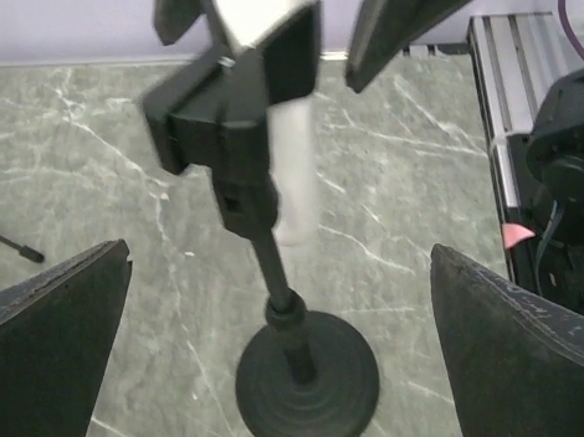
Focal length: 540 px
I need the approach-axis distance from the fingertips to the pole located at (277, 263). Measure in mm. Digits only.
46
